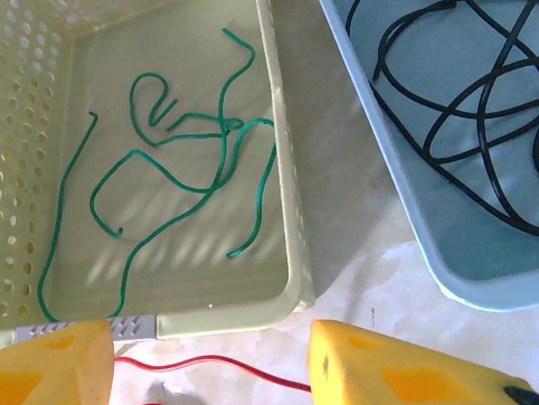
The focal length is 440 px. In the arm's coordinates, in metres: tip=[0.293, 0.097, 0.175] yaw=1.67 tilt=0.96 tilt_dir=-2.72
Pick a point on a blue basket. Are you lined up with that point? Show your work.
Blue basket: at (488, 265)
Going straight down, the gripper lands at: (336, 364)
Error right in the image: about 0.080 m
Error up in the image: about 0.042 m
Image right, in the arm's axes = (cos(yaw), sin(yaw)) = (cos(1.67), sin(1.67)) = (-0.099, 0.995)
Image up, in the arm's axes = (-sin(yaw), cos(yaw)) = (-0.995, -0.099)
Move = error right * image right + error up * image up = 0.080 * (-0.099, 0.995) + 0.042 * (-0.995, -0.099) = (-0.050, 0.075) m
New position = tip + move = (0.293, 0.097) + (-0.050, 0.075) = (0.243, 0.172) m
Length of the move = sqrt((-0.050)^2 + 0.075^2) = 0.090 m
Lined up (within 0.02 m)? 0.090 >= 0.02, so no
